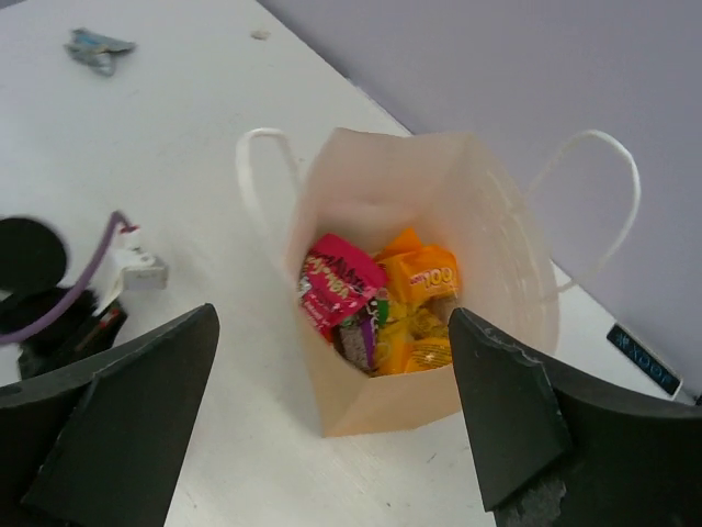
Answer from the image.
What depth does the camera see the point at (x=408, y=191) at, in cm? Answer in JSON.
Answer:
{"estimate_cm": 40.3}
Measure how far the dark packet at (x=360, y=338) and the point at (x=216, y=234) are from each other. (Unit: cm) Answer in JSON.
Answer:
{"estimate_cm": 26.8}
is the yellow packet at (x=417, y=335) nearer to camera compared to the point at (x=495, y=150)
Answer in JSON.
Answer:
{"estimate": true}
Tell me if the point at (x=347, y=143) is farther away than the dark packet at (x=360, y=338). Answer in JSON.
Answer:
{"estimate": false}
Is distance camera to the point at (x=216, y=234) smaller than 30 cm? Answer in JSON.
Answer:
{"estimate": false}
